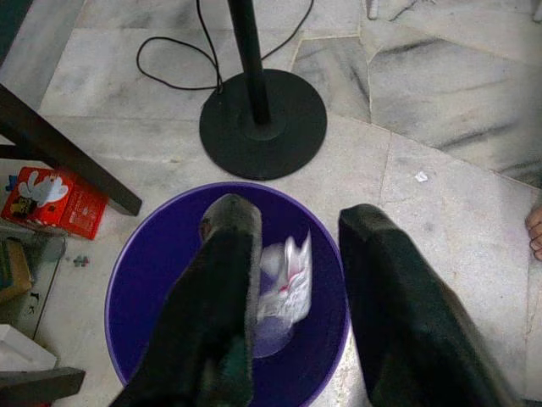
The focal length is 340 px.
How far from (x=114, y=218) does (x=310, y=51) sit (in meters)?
0.616

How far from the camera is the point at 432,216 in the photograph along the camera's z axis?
0.701 m

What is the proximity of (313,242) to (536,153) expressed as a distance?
0.615 metres

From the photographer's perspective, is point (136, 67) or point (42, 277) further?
point (136, 67)

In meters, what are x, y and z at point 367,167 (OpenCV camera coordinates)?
(0.209, -0.078, 0.746)

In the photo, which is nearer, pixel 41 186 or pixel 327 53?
pixel 41 186

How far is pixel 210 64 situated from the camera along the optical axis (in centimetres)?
87.3

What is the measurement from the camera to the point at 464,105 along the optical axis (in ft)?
2.563

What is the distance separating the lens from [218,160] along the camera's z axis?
2.513 feet

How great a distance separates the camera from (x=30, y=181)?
0.670 meters

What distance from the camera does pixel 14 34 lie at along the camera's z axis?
3.117 ft

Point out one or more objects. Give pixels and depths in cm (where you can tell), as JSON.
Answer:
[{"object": "small red carton", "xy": [51, 201], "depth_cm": 64.6}, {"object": "purple bin", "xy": [152, 279]}, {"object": "dark stool leg", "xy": [59, 147], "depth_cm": 51.6}]

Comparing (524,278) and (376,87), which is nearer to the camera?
(524,278)

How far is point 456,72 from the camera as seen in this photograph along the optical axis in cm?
81.1

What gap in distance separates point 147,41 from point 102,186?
500 millimetres

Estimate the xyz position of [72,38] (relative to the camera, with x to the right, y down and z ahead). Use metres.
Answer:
(-0.546, -0.455, 0.942)

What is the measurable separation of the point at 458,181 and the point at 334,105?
317 millimetres

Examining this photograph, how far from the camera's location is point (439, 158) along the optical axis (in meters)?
0.741
